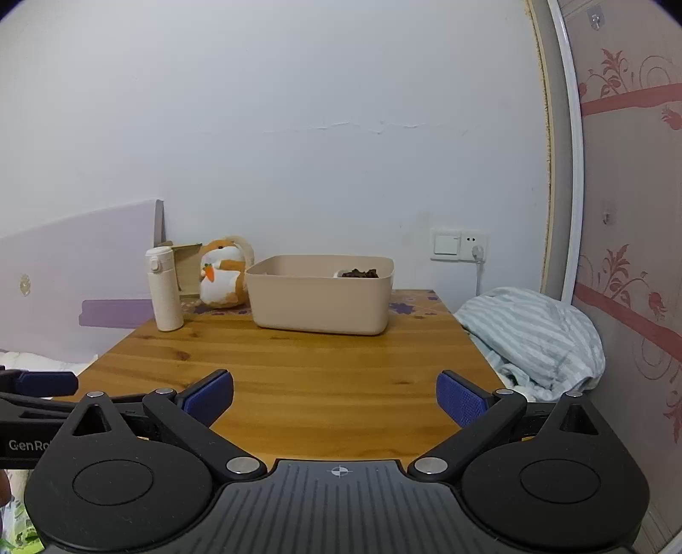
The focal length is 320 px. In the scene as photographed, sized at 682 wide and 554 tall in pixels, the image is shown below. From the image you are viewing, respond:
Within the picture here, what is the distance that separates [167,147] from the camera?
0.795 meters

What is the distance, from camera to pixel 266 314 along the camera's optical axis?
636 mm

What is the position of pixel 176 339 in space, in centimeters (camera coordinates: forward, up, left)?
(60.8, -8.5, 34.6)

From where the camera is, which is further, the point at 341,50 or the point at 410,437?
the point at 341,50

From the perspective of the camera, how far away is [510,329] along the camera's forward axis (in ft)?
2.013

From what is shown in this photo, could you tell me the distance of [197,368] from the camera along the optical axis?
502 millimetres

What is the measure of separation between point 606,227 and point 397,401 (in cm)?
68.7

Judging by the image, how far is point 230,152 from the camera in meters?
0.802

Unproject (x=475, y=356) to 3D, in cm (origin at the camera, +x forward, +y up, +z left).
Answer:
(52.5, -10.1, -24.0)

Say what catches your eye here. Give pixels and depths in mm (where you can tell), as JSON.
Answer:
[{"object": "wooden table", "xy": [299, 367], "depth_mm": 515}, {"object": "plugged cable", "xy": [478, 252]}, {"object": "orange-and-white plush hamster", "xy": [224, 275], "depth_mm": 724}, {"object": "beige plastic bin", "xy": [322, 294], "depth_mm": 588}, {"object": "white thermos", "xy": [164, 290], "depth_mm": 613}, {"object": "striped light-blue blanket", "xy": [537, 337], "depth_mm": 538}]

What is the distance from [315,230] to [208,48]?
2.266 feet

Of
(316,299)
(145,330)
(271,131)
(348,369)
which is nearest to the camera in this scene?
(348,369)

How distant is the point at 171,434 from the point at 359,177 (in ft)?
2.752

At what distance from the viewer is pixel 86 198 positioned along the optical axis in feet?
2.765

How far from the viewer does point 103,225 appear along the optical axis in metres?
0.816

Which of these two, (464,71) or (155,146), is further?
(155,146)

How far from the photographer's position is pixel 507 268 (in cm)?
87.7

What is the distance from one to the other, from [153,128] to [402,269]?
899mm
